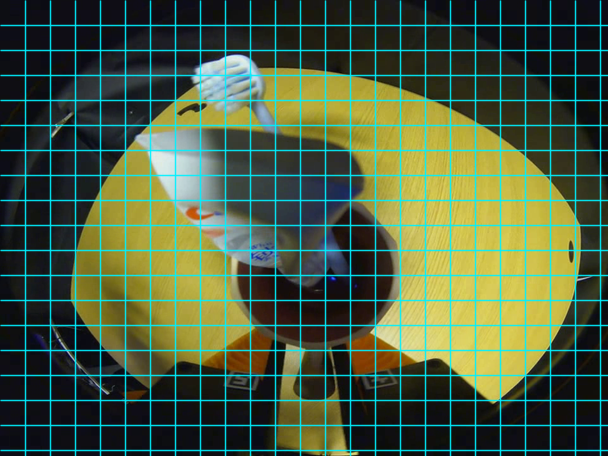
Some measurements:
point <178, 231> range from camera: 0.212 m.
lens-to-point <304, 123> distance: 0.238 m.
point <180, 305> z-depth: 0.191 m.
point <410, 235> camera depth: 0.186 m.
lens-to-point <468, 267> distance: 0.166 m.
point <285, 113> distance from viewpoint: 0.246 m.
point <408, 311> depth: 0.164 m.
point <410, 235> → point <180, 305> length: 0.271 m.
